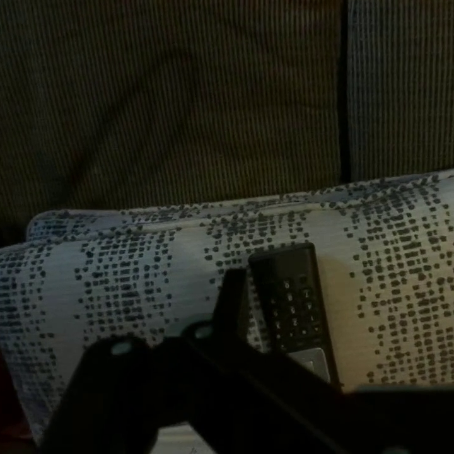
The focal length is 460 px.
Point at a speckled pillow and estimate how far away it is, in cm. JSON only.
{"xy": [417, 265], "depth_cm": 35.7}
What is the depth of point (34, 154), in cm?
54.0
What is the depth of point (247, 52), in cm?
48.5
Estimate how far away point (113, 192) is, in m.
0.542
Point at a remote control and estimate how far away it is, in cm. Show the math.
Location: (293, 312)
Edges: (265, 324), (325, 313)
Size in pixels = sqrt((325 - 265)**2 + (324 - 313)**2) = 61 px
Real size ~ 4.6 cm
Distance from the camera = focal length * real size / size in pixels = 460 * 4.6 / 61 = 34.7 cm
